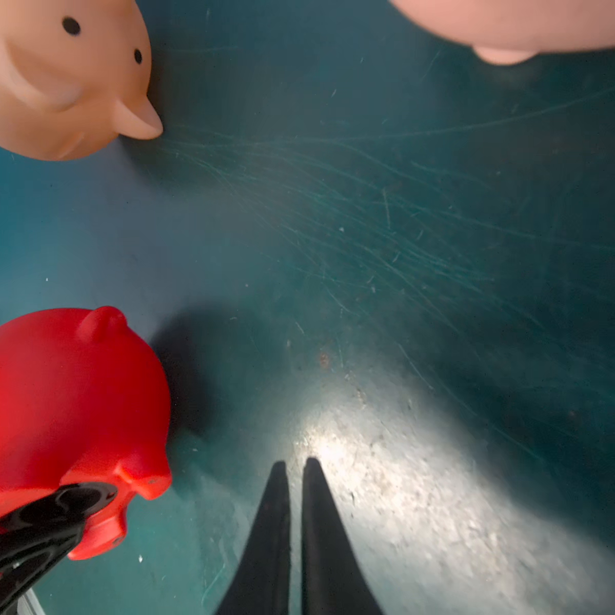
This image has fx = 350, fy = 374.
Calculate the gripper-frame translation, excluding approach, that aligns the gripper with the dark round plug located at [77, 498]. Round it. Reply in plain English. The in-plane displacement between the gripper axis and the dark round plug located at [77, 498] amounts to 10 cm left and 7 cm down.
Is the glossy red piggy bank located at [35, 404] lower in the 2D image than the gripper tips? No.
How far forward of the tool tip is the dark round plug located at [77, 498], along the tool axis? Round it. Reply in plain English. In the pointing direction, the distance still to close between the jaws and the dark round plug located at [77, 498] is 4 cm.
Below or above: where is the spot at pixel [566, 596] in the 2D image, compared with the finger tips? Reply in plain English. The spot at pixel [566, 596] appears below the finger tips in the 2D image.
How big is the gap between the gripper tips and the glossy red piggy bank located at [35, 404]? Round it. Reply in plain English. The glossy red piggy bank located at [35, 404] lies roughly 12 cm from the fingertips.
